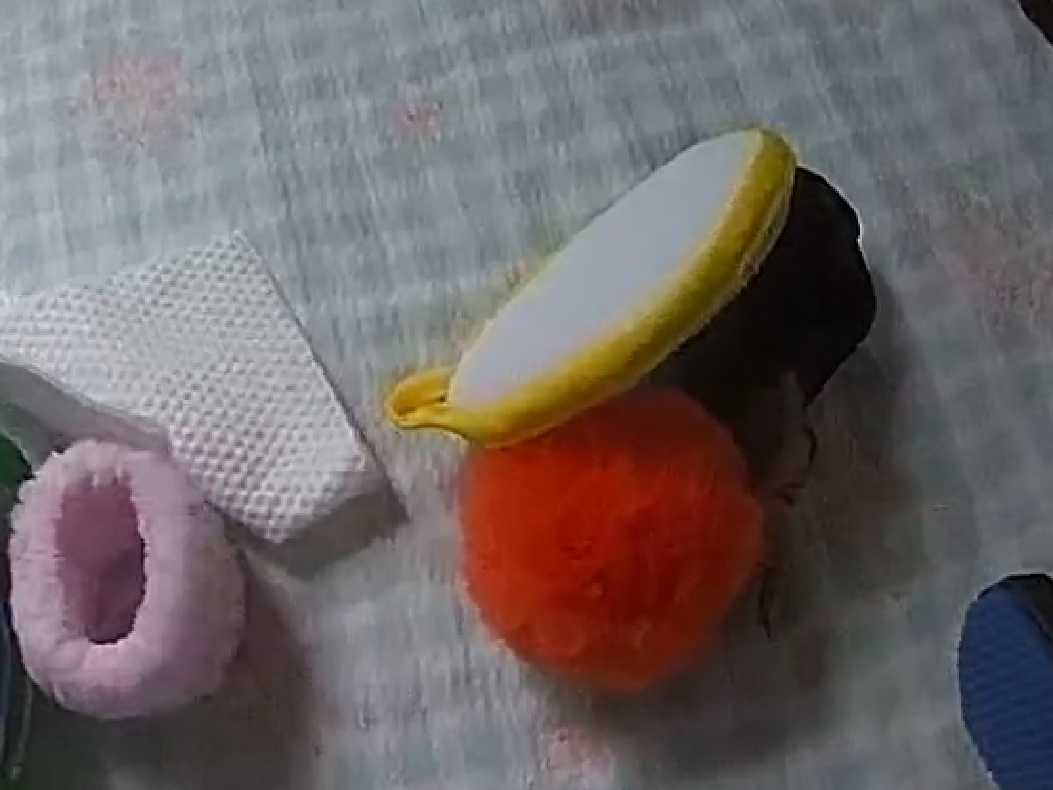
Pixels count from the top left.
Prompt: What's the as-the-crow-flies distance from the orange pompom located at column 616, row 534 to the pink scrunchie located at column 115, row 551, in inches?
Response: 5.1 inches

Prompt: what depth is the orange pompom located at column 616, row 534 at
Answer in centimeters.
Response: 25.5 centimeters

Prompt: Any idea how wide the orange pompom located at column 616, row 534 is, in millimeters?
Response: 71 millimeters

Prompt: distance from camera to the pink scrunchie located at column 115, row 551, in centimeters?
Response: 28.8 centimeters

